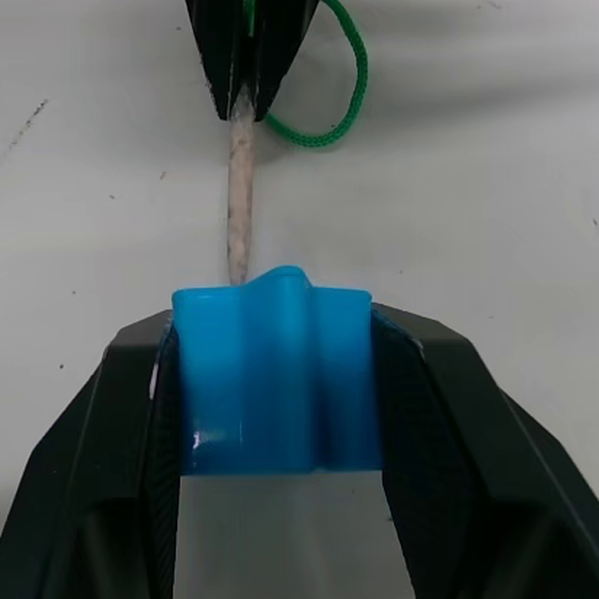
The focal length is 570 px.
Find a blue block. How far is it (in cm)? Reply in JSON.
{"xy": [275, 372], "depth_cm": 8.3}
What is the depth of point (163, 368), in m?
0.076
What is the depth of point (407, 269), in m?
0.118
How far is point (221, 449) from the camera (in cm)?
8.2
